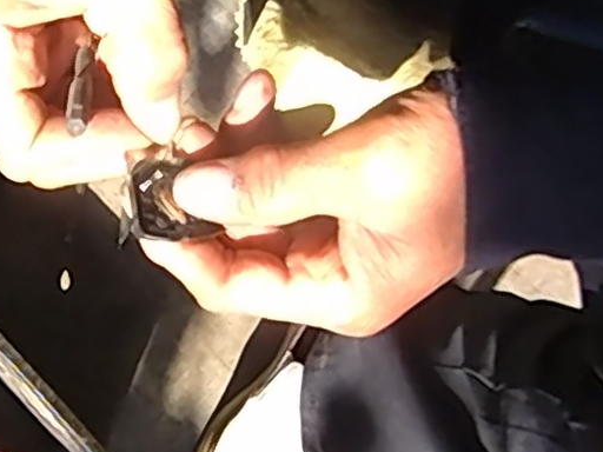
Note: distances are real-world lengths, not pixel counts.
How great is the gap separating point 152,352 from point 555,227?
1.322ft

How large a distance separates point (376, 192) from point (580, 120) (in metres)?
0.056

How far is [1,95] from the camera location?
238 mm

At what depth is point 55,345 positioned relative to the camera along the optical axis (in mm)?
590

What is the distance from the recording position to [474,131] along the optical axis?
0.240 m

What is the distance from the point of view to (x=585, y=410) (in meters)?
0.344

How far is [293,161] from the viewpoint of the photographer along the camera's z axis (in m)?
0.247

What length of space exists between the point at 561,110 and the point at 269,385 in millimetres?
350

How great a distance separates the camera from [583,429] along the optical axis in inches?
13.09

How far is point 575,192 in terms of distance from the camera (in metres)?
0.257

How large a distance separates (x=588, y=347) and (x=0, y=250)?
1.378ft

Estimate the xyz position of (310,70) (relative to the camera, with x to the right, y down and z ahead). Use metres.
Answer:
(0.001, -0.083, 0.443)

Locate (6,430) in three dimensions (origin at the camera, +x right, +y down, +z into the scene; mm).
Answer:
(-221, 155, 549)

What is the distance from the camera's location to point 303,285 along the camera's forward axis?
0.847ft

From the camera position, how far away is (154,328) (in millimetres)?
611

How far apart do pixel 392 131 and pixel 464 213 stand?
3.3cm

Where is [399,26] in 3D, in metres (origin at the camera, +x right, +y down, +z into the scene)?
(0.047, -0.105, 0.449)
